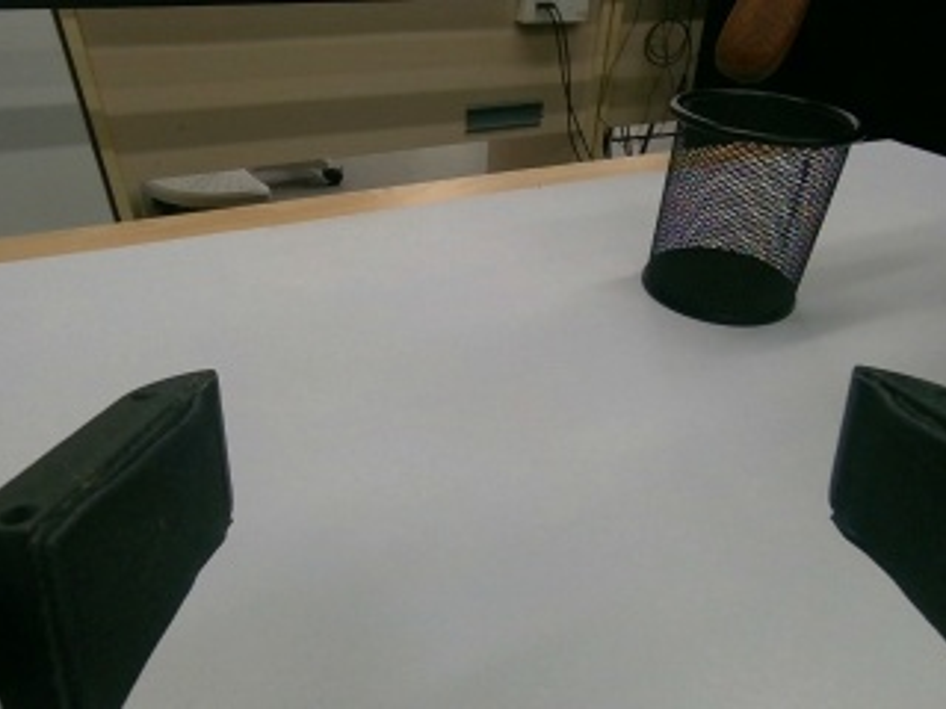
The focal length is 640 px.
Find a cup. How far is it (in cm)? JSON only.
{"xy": [764, 140], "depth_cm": 28.0}
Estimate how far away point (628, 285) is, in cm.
36.6
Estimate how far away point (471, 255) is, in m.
0.39
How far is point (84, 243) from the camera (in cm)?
44.1
